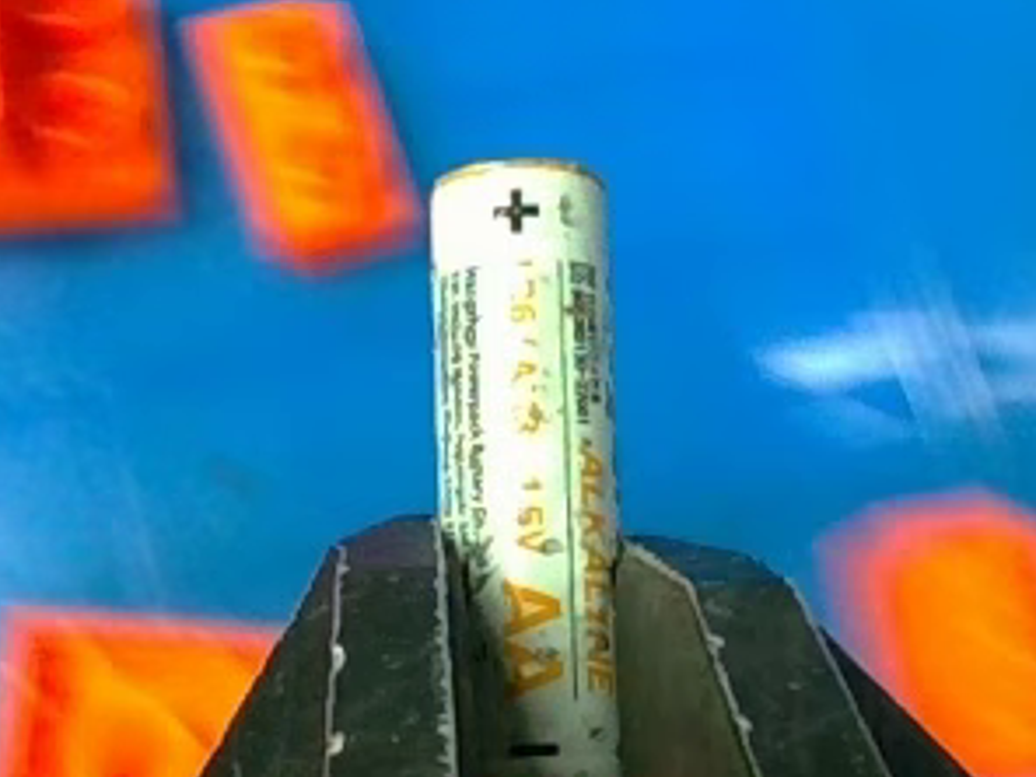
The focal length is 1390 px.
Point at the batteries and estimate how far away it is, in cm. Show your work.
Location: (526, 456)
Opposite edges: (440, 479), (615, 474)
Size in the image = √((615 - 440)² + (479 - 474)²) = 175 px
True size ≈ 1.4 cm
Distance = focal length × true size / size in the image = 1390 × 1.4 / 175 = 11.1 cm
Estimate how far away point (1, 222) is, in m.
0.180
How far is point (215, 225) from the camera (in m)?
0.186
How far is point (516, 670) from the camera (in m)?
0.102
